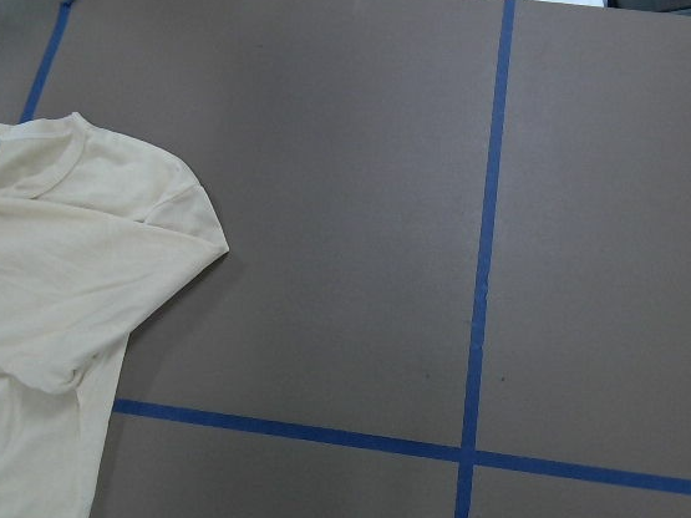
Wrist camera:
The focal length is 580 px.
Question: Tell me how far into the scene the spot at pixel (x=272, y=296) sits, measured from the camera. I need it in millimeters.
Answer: 443 millimeters

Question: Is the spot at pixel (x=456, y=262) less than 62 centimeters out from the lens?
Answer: yes

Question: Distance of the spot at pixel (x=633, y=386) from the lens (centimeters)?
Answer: 40.8 centimeters

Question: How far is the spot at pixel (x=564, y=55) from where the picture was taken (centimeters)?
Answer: 50.0 centimeters

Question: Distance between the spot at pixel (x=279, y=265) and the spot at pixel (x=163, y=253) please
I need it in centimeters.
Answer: 9.0 centimeters

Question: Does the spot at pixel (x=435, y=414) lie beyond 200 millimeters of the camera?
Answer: yes

